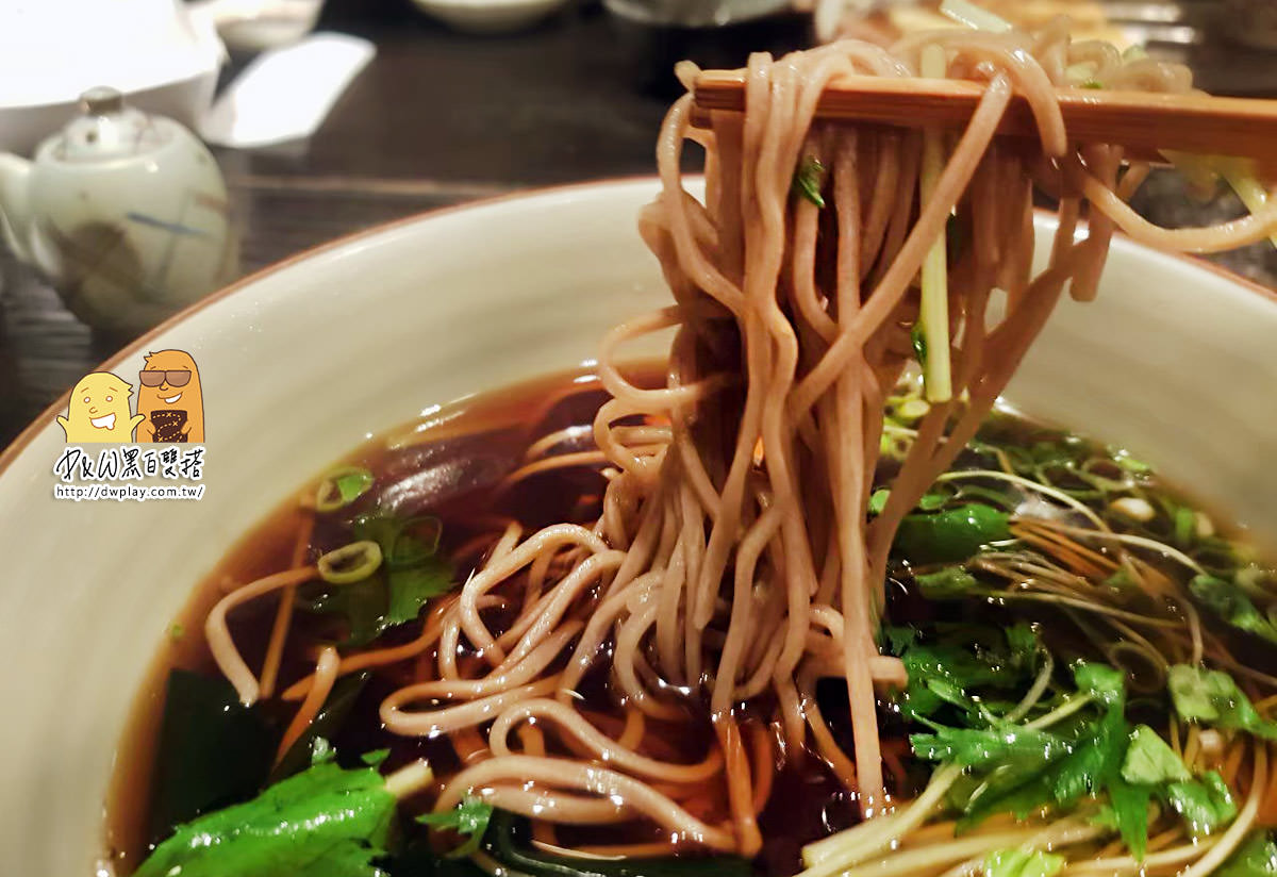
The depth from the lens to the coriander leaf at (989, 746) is twenty-five centimetres.
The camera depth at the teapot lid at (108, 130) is thirty-five centimetres.
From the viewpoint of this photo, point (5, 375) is thirty-six centimetres away.
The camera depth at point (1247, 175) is twenty-one centimetres.
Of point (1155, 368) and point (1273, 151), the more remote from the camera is point (1155, 368).
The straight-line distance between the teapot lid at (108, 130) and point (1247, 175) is thirty centimetres.
